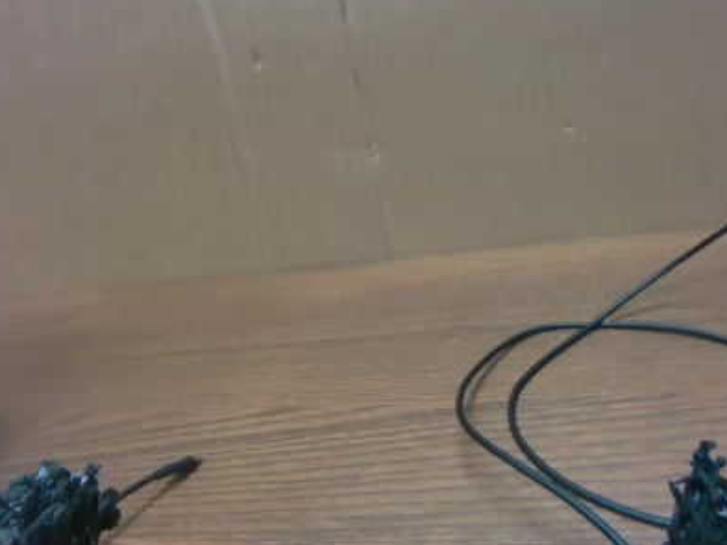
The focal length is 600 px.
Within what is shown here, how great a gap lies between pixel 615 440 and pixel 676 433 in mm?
35

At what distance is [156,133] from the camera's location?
0.66 metres

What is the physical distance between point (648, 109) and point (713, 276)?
0.16 m

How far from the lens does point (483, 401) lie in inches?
15.86

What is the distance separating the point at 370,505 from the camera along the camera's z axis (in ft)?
1.12

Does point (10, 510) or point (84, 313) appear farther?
point (84, 313)

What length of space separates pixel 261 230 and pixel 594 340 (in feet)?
1.28

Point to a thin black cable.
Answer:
(639, 327)

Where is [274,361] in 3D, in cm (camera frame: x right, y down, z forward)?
(-7.5, 7.6, 51.5)

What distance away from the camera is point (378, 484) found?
1.164 ft

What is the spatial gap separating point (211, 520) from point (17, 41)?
0.57 m

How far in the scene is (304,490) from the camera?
1.195 feet

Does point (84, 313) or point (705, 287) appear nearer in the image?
point (705, 287)

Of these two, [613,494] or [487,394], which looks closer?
[613,494]

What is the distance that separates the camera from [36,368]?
0.60m

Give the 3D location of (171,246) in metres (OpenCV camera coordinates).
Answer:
(-0.227, -0.030, 0.722)

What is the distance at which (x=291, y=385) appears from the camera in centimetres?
47.3

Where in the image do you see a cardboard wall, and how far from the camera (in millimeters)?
(356,100), 595 millimeters

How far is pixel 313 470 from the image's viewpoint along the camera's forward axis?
1.246 ft
